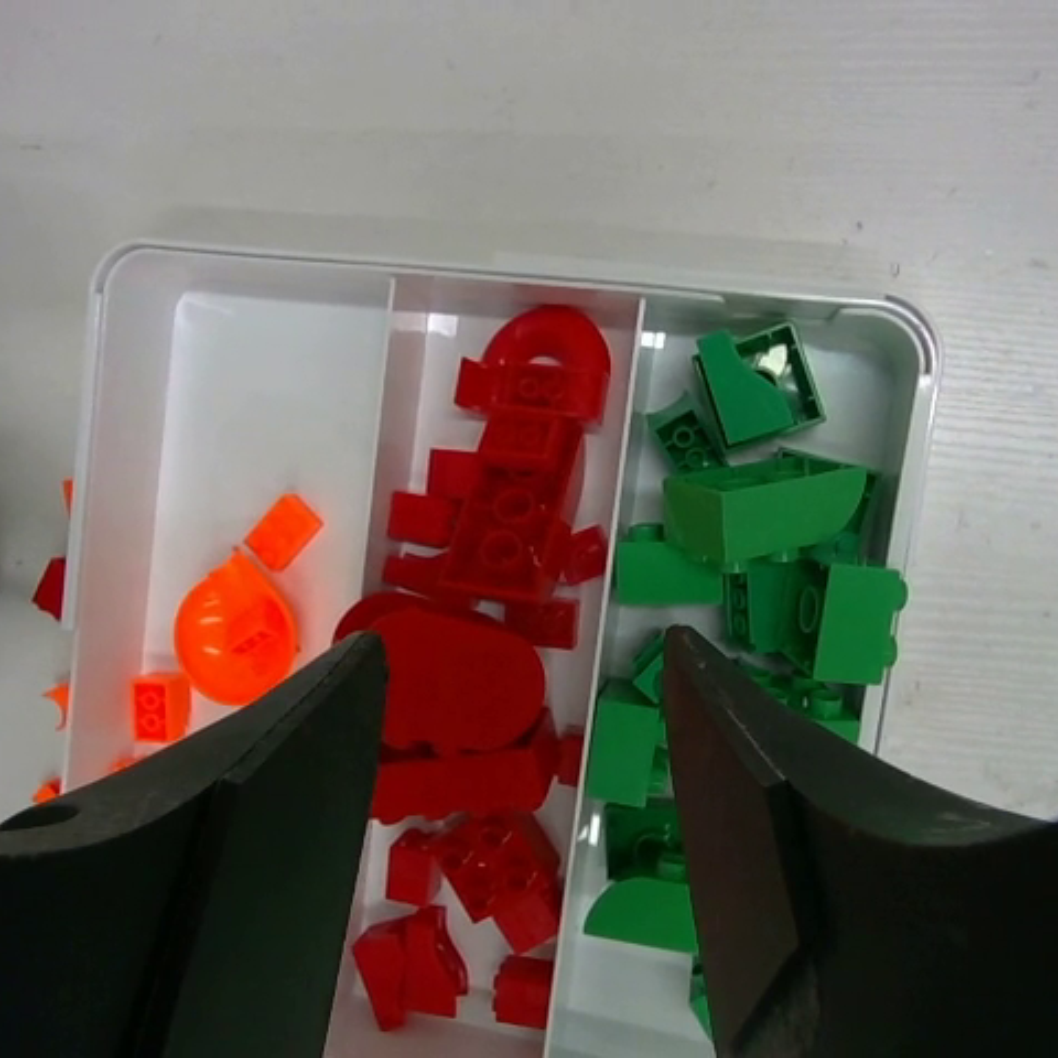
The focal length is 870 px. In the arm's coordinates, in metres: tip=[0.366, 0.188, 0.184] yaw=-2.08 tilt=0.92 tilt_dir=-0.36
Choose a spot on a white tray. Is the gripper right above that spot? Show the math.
White tray: at (256, 375)
Where the gripper would land: (611, 609)
Offset right in the image ≈ -0.134 m
Offset up in the image ≈ 0.083 m
Image right, in the arm's axes = (cos(yaw), sin(yaw)) = (cos(-2.08), sin(-2.08)) = (-0.487, -0.873)
Image up, in the arm's axes = (-sin(yaw), cos(yaw)) = (0.873, -0.487)
Move = offset right · image right + offset up · image up = -0.134 · (-0.487, -0.873) + 0.083 · (0.873, -0.487) = (0.138, 0.077) m
New position = tip + move = (0.366, 0.188) + (0.138, 0.077) = (0.504, 0.265) m
Length of the move = √(0.138² + 0.077²) = 0.158 m
Lined up (within 0.02 m)? 0.158 ≥ 0.02, so no
